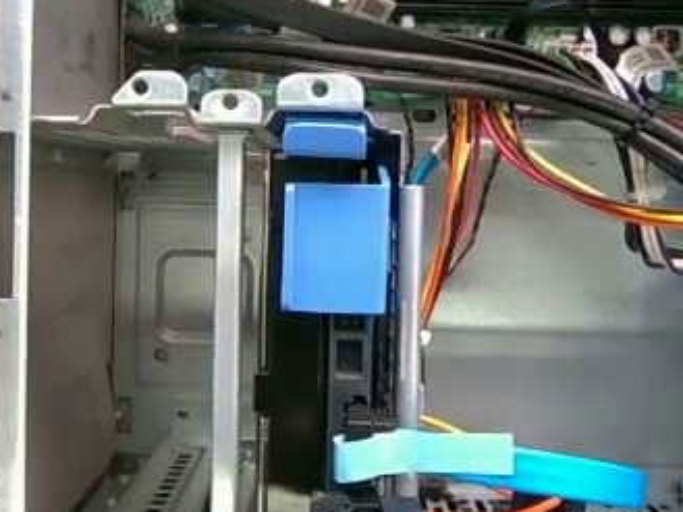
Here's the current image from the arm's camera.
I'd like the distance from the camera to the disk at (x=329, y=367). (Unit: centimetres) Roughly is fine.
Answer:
17
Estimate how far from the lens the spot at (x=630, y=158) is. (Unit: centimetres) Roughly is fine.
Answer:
25
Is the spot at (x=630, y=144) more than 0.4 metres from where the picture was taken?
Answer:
No.
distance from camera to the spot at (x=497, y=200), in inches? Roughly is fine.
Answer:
13
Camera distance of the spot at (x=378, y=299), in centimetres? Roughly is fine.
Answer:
17
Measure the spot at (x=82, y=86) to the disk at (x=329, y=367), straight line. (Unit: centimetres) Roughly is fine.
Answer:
14
